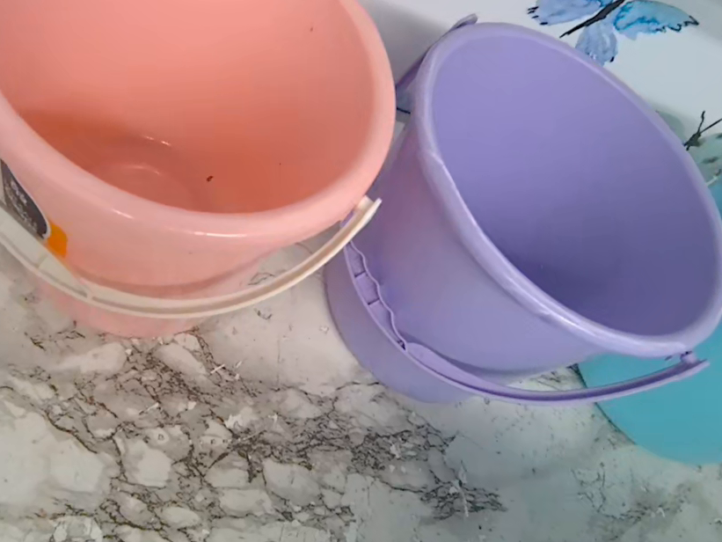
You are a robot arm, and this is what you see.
I need to know which is nearer the camera, the spot at pixel column 567, row 58 or the spot at pixel column 104, row 224.
Answer:
the spot at pixel column 104, row 224
I need to know which is nearer the camera, the spot at pixel column 580, row 538 or the spot at pixel column 173, row 404.
Answer:
the spot at pixel column 173, row 404
I need to know which is nearer the camera, the spot at pixel column 371, row 384 or the spot at pixel column 585, row 332.
Answer:
the spot at pixel column 585, row 332
What's the distance from my viewpoint to the spot at pixel column 22, row 257? Round it.
Answer:
about 25 centimetres
Say how far the spot at pixel column 371, row 384 is from the spot at pixel column 567, row 58. Round it.
Answer:
about 24 centimetres
I'd like to know the distance between the spot at pixel column 22, row 257 and the spot at pixel column 585, row 332. Round it.
Answer:
about 26 centimetres
